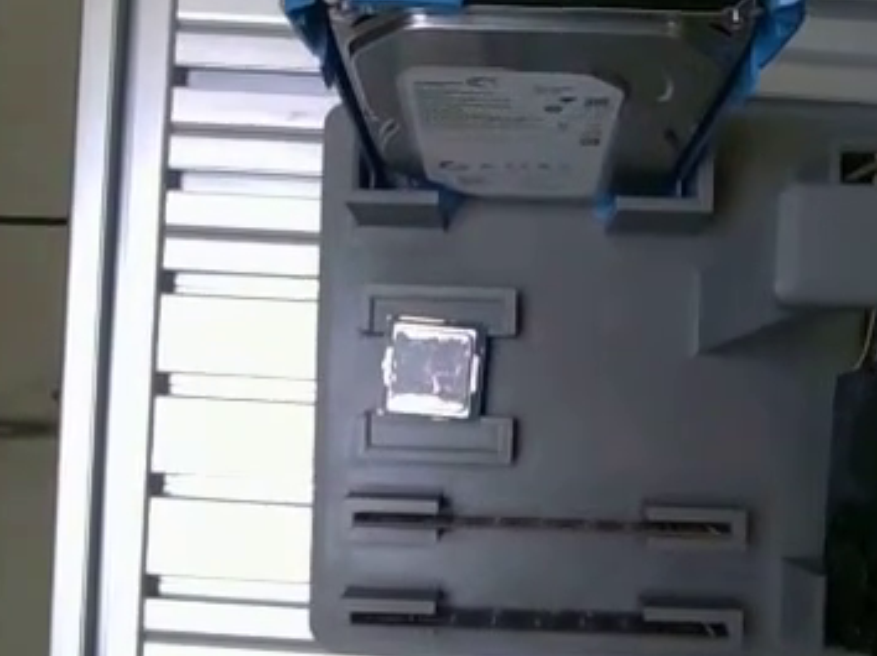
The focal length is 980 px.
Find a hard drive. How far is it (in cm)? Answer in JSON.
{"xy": [541, 70], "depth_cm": 24.6}
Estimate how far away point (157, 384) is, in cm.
38.0
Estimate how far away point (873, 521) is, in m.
0.305
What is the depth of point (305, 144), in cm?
37.6
